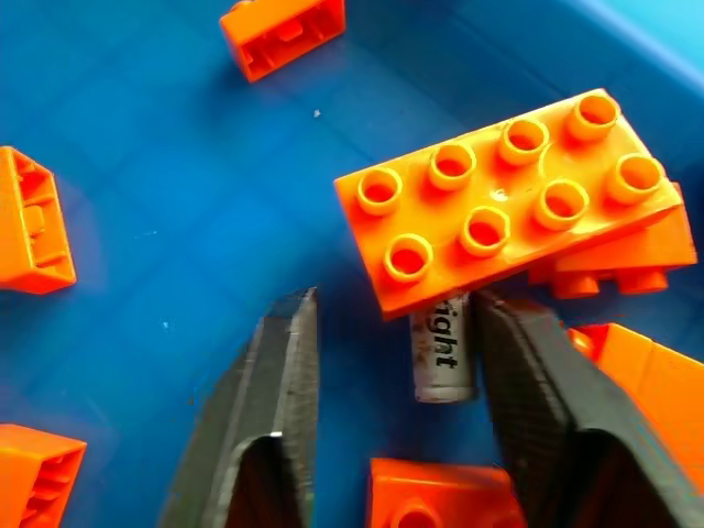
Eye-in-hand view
What's the large orange plate brick's width, in inches?

Around 1.1 inches

What's the distance from my viewpoint to the large orange plate brick, in inches?

Around 3.3 inches

What is the length of the large orange plate brick at its widest or tallest, whichever is longer, in inches?

Around 2.4 inches

Find the distance between the silver battery and the camera. Answer in inches.

Around 3.5 inches

